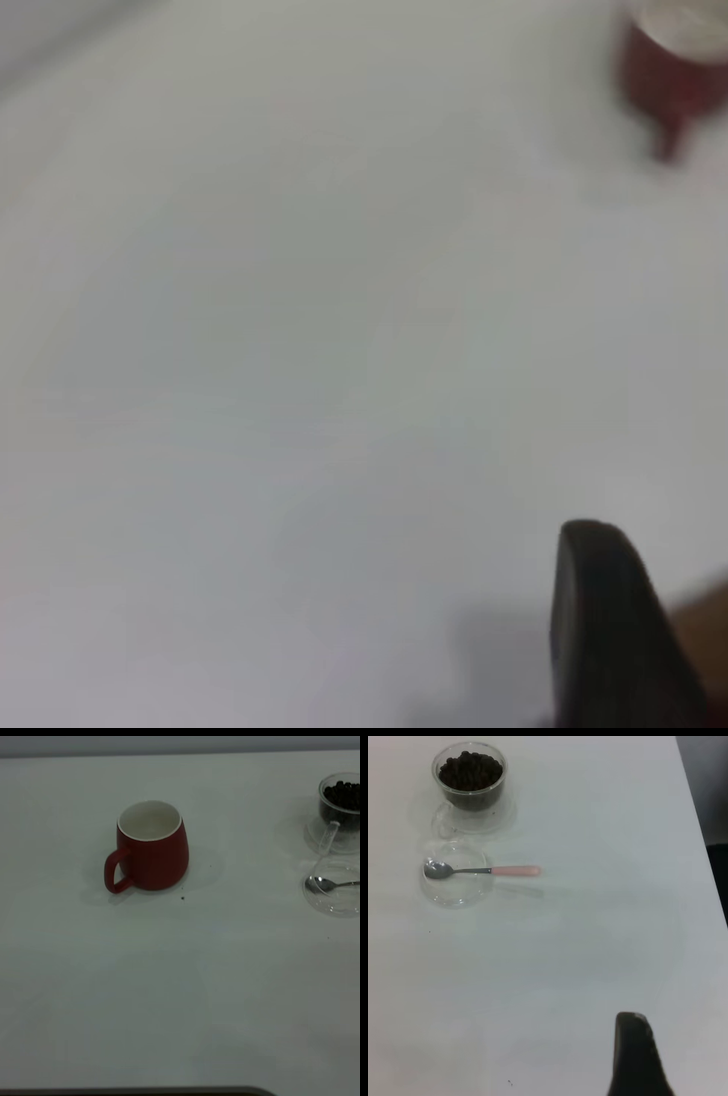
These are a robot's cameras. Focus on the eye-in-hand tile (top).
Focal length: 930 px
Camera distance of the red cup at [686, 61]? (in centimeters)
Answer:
about 53.8 centimeters
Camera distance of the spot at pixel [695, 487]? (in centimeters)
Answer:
about 54.8 centimeters
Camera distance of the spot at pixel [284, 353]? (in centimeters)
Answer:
about 61.7 centimeters
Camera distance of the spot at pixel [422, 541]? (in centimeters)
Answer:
about 57.3 centimeters
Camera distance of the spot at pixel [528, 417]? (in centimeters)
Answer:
about 57.5 centimeters
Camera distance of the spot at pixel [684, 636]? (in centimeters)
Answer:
about 53.3 centimeters
